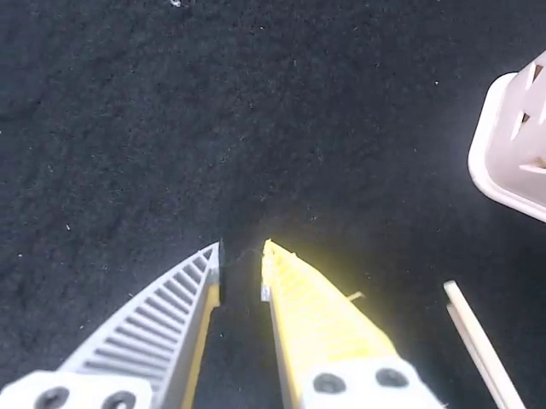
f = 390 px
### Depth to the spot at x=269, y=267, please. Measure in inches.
~4.8 in

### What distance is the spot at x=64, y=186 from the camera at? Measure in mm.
~173 mm

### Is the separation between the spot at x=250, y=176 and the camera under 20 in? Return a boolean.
true

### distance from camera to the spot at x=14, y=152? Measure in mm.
~176 mm

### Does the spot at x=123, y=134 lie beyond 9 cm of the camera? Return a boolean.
true

